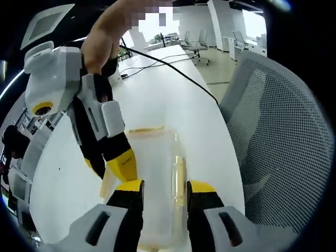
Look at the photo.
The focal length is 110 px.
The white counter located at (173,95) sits 36.2 cm from the camera.
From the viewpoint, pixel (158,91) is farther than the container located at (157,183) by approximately 21.7 cm.
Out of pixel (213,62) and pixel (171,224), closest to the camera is pixel (171,224).
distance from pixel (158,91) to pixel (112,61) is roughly 28.6 cm
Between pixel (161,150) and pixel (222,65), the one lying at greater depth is pixel (222,65).
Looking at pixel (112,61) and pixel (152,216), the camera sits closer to pixel (112,61).
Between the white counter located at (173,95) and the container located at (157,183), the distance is 28.1 cm.
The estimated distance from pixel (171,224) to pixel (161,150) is 15.2 cm.
